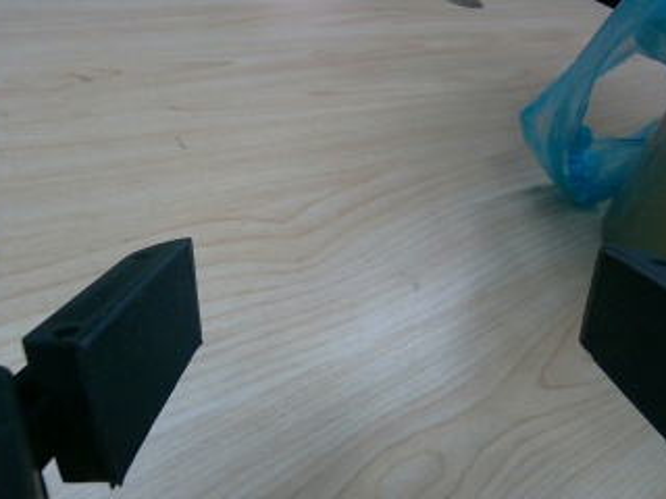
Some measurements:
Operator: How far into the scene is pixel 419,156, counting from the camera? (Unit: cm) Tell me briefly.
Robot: The camera's distance to pixel 419,156 comes out to 26.6 cm.
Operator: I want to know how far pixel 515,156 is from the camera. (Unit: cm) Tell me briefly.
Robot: Pixel 515,156 sits 28.4 cm from the camera.
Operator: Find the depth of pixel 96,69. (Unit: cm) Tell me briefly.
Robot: The camera's distance to pixel 96,69 comes out to 28.4 cm.
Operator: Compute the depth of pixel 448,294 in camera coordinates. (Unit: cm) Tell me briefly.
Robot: Pixel 448,294 lies at roughly 19.4 cm from the camera.
